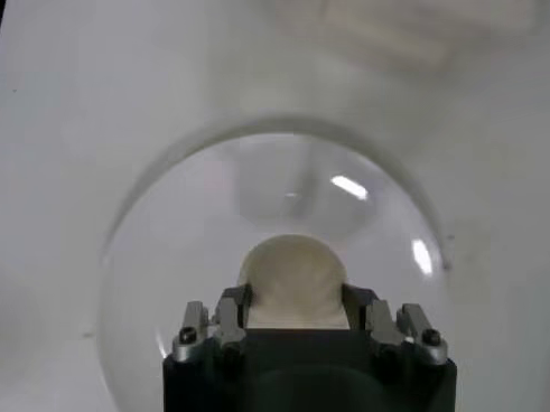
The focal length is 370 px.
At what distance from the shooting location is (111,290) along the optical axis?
33.9 cm

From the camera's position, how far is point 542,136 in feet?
1.332

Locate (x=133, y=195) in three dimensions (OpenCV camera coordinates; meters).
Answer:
(-0.132, -0.010, 0.344)

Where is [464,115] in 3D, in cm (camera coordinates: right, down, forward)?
(20.4, -9.7, 39.1)

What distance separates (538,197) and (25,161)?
1.739 ft

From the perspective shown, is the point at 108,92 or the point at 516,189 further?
the point at 516,189

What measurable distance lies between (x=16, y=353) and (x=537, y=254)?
54.8cm

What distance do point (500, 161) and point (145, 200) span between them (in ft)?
1.232

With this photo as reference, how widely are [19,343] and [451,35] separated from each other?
1.715ft

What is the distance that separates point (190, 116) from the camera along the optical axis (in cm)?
34.8

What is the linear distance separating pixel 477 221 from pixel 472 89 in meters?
0.143

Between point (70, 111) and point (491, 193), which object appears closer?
point (70, 111)

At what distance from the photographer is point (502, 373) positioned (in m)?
0.416

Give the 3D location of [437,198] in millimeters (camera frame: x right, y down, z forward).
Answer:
(175, -8, 391)

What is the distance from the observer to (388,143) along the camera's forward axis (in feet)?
1.244

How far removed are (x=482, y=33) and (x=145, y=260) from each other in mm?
420

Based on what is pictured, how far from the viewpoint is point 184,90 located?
13.63 inches

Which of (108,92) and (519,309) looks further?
(519,309)

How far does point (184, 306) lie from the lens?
0.352 m

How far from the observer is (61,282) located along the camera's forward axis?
33.8 cm

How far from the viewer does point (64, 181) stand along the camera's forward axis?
33.5 centimetres
